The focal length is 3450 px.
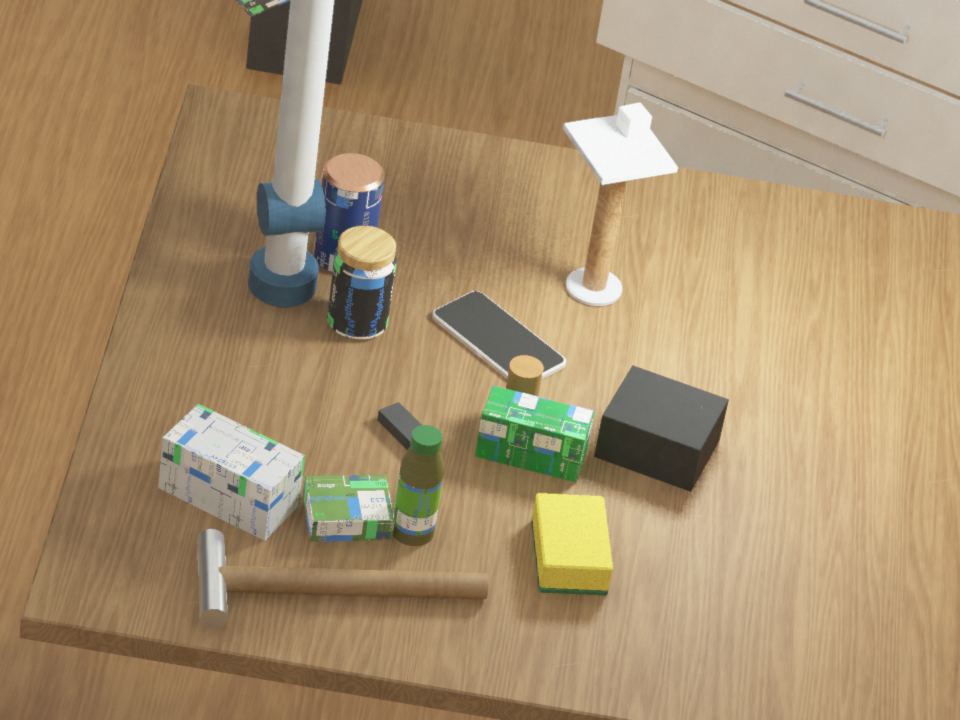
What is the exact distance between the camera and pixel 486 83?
565.8cm

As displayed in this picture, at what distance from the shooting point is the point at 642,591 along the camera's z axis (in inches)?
134.28

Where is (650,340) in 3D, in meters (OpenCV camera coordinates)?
(0.184, -0.021, 3.710)

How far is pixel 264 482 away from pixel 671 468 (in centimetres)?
43.7

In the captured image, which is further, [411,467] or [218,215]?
[218,215]

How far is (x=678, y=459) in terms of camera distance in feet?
11.522

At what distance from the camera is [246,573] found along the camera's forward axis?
332.6 cm

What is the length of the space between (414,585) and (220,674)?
1264 millimetres

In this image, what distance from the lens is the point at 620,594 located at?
3.404m

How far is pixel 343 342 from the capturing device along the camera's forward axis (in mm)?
3645

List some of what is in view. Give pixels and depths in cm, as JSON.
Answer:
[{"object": "can", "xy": [347, 201], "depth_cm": 366.0}, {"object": "cube", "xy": [633, 120], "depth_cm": 363.2}]

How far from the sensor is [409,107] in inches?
219.73

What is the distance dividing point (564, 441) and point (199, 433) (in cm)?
37.3

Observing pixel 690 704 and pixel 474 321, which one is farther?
pixel 474 321

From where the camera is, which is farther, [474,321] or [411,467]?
[474,321]

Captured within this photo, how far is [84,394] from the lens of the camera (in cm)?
495.4

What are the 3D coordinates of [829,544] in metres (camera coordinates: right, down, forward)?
(0.355, 0.187, 3.497)

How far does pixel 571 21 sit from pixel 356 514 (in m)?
2.542
